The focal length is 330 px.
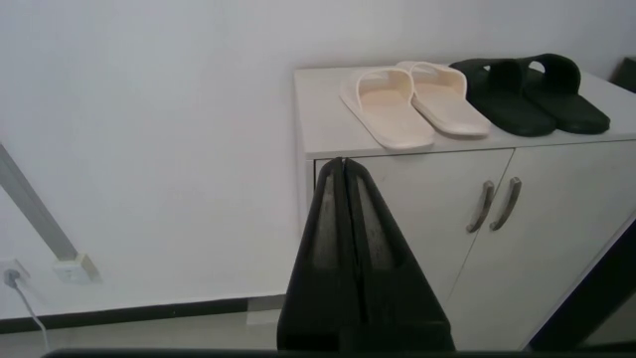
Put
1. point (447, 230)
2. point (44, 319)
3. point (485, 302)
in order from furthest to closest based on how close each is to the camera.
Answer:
point (44, 319)
point (485, 302)
point (447, 230)

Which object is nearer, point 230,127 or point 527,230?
point 527,230

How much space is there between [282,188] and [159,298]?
0.42m

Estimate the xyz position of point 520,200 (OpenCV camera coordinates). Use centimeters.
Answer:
(23.3, 2.1, 37.4)

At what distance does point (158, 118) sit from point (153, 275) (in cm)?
37.9

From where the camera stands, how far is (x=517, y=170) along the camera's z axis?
346 millimetres

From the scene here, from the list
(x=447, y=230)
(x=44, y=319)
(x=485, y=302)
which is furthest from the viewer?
(x=44, y=319)

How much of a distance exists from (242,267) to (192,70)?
17.09 inches

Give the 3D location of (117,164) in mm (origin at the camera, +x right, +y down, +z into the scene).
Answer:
(-334, -29, 537)

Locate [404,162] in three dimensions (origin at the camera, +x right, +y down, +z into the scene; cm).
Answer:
(8.4, -1.9, 31.4)

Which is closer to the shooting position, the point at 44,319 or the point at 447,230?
the point at 447,230

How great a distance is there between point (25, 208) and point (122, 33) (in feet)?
1.19

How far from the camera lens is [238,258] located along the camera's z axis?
2.307 feet

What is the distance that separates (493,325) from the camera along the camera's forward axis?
567 millimetres

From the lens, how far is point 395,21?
470 mm

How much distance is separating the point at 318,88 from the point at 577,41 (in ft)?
1.50

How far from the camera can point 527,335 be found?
0.60m

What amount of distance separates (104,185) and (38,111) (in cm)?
14.4

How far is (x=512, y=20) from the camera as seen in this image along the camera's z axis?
49.6 cm

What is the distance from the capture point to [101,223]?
601 millimetres

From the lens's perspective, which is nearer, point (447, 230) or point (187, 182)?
point (447, 230)

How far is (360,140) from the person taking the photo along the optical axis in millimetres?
308

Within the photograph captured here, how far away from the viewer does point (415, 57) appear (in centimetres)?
50.5
